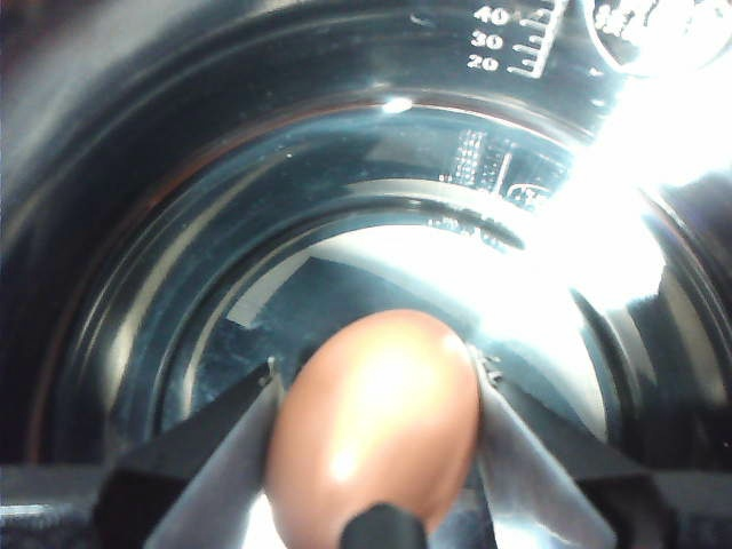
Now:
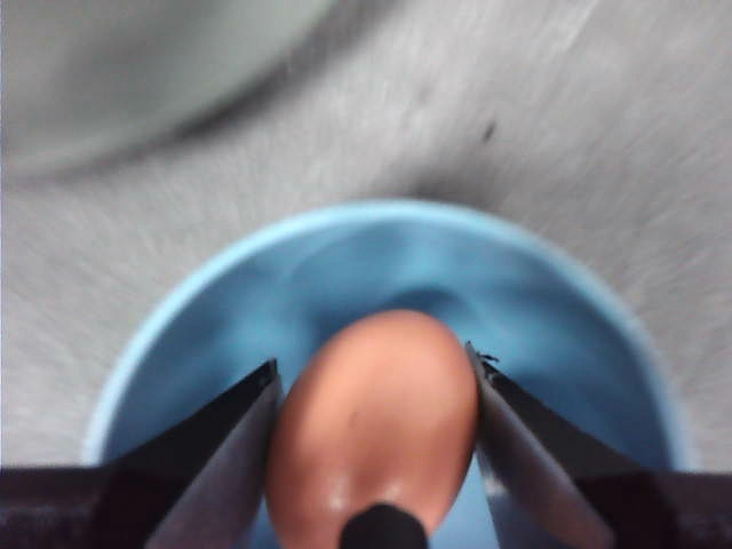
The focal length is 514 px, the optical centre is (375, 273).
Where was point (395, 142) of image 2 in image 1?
out of view
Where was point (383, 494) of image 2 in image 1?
moved
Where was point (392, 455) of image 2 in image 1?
moved
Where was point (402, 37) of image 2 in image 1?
out of view
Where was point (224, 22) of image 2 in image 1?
out of view
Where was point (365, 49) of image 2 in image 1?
out of view
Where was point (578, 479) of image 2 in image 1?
on the gripper
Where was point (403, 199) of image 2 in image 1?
out of view
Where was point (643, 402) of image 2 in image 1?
out of view
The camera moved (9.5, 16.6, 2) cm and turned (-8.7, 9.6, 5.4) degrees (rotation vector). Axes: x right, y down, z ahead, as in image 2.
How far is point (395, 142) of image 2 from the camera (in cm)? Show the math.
In image 1: out of view, so can't triangulate
Estimated depth ~ 16.4 cm
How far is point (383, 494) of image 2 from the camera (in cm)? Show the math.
In image 1: it moved, so can't triangulate
Estimated depth ~ 8.9 cm
